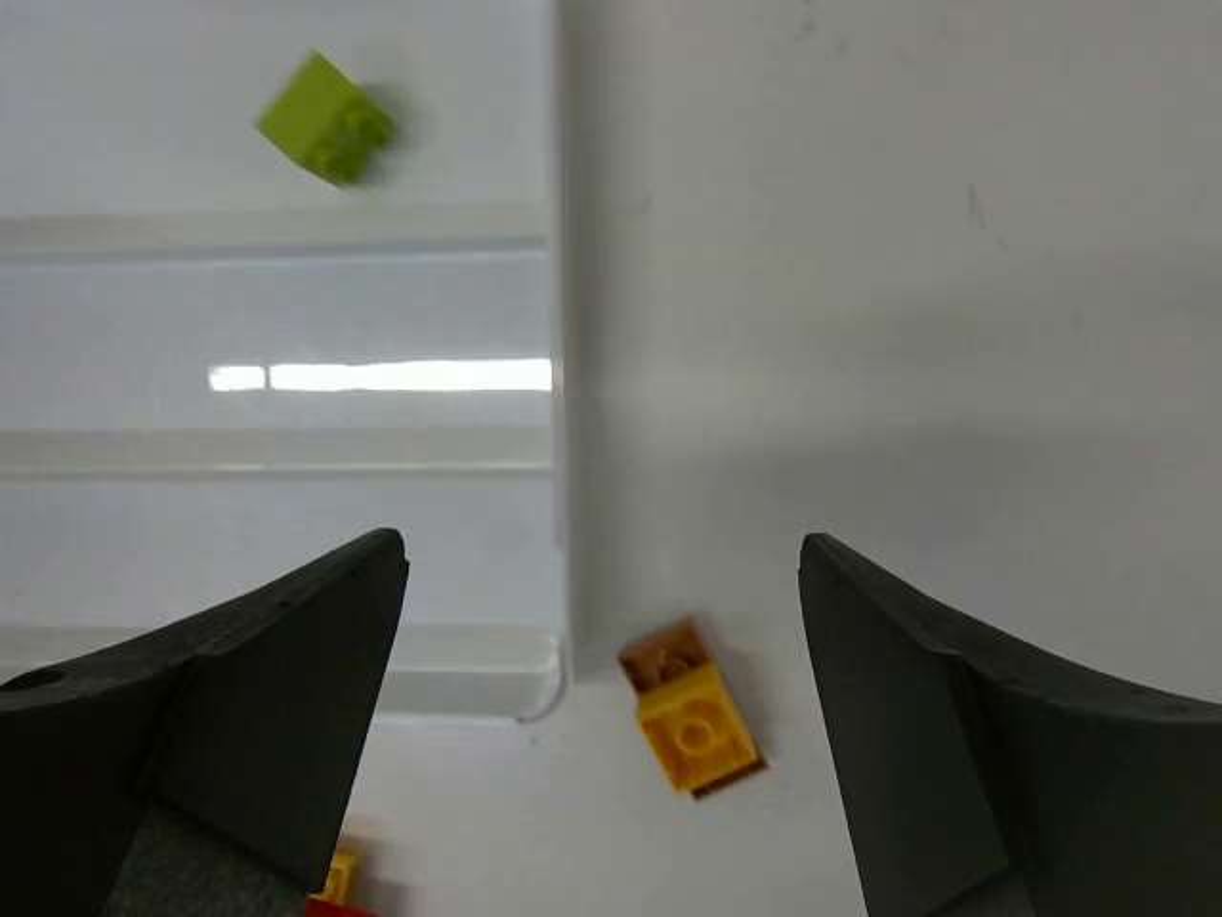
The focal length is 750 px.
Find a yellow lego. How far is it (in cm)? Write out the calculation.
Position in the image: (690, 717)
Endpoints: (646, 734), (727, 692)
Size in the image = √((727 − 646)² + (734 − 692)²) = 91 px
Physical size ≈ 3.3 cm
Depth = focal length × physical size / size in the image = 750 × 3.3 / 91 = 27.2 cm
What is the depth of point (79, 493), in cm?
28.9
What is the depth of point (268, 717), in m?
0.096
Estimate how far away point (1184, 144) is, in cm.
25.8
